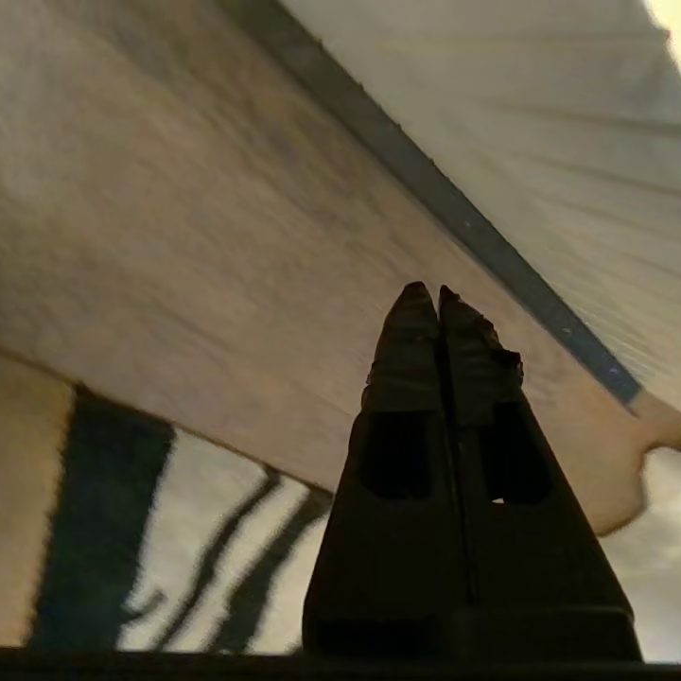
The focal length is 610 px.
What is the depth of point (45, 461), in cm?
50.1
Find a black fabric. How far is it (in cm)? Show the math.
Location: (120, 441)
Opposite edges: (53, 516), (143, 536)
Size in the image = sqrt((143 - 53)^2 + (536 - 516)^2) = 92 px
Actual size ≈ 7.9 cm
Depth = focal length * actual size / size in the image = 610 * 7.9 / 92 = 52.4 cm
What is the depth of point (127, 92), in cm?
43.0
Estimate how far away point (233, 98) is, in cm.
46.2
